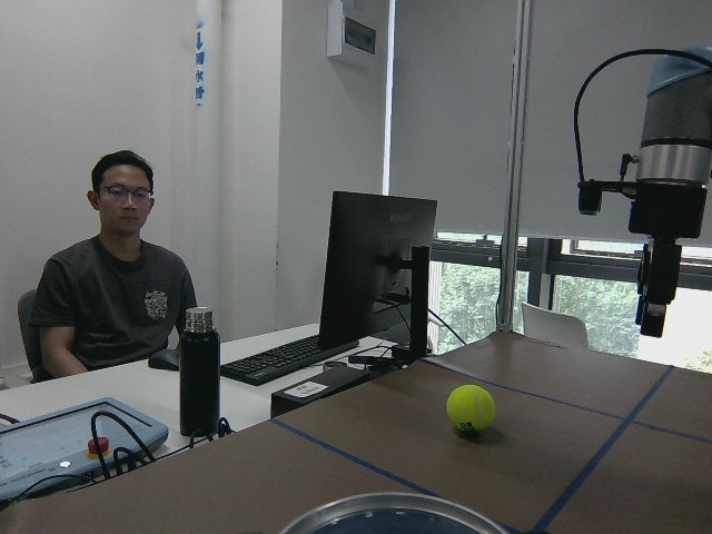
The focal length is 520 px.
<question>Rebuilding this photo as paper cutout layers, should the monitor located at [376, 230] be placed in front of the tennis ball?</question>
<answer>no</answer>
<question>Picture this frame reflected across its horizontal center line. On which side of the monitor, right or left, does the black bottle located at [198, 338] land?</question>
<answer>left</answer>
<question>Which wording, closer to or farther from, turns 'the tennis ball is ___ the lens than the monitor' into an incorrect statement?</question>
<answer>farther from</answer>
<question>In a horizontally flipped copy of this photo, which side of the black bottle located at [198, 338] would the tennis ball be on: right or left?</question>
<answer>left</answer>
